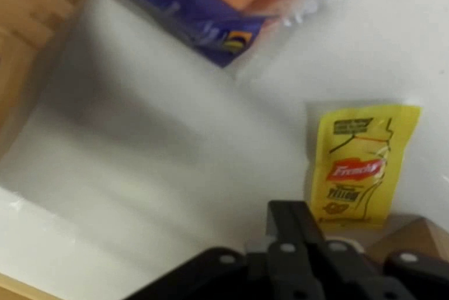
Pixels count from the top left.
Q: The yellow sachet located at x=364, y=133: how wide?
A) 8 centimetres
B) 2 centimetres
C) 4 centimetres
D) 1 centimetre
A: C)
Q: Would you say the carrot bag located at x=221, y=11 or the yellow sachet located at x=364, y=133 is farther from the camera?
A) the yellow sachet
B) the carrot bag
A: A)
